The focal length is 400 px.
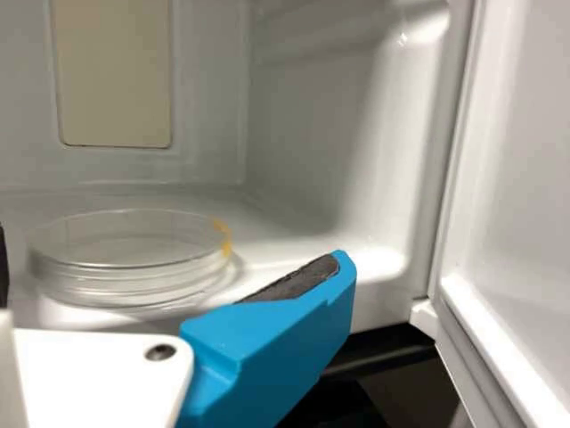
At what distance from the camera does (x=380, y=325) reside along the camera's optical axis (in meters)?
0.17

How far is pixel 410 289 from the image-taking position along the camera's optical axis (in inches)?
6.74

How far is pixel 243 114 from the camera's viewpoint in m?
0.42

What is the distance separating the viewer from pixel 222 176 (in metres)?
0.43

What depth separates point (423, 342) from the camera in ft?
0.57

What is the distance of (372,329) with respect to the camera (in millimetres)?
174

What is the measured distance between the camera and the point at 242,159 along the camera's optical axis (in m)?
0.43

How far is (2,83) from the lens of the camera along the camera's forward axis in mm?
336

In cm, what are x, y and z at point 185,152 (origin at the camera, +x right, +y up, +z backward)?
(-10.2, 6.3, -41.3)

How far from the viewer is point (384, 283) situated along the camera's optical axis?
0.17m
